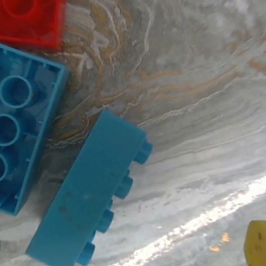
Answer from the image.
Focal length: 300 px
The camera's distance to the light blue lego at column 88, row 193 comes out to 11.5 cm.
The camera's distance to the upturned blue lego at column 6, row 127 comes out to 12.6 cm.
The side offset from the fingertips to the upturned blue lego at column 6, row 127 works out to 4.7 cm left.
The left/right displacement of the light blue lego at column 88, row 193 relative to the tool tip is 1.1 cm left.
